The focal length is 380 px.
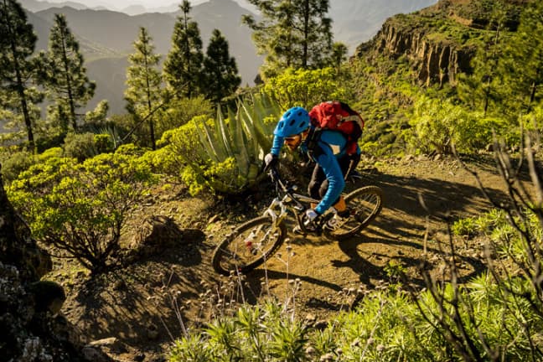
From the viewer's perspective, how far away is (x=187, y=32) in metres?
27.0

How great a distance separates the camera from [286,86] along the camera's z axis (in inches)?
296

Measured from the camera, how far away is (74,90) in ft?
93.9

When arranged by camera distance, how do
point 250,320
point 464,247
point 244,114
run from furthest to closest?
point 244,114, point 464,247, point 250,320

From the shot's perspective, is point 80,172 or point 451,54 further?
point 451,54

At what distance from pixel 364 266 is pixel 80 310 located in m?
3.52

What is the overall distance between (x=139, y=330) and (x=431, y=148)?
6.62 meters

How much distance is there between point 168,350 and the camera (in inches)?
163

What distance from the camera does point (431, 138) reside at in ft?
26.0

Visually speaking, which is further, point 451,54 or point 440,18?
point 440,18

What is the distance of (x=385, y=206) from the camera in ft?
21.2

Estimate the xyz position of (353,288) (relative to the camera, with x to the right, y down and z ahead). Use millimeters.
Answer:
(975, 1265, 4576)

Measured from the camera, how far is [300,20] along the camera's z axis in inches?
726

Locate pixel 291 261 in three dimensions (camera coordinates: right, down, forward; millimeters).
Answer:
(284, 1100, 5384)

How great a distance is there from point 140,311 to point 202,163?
272cm

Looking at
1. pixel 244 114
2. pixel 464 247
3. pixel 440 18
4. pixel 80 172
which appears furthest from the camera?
pixel 440 18

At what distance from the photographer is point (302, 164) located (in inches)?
278

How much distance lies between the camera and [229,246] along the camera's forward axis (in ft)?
16.5

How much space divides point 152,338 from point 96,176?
2674 mm

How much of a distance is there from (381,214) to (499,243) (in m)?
2.89

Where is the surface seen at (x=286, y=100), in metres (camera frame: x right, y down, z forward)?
(0.31, -1.64, 7.70)

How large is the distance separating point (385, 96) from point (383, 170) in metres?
56.3

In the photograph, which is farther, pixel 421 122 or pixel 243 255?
pixel 421 122
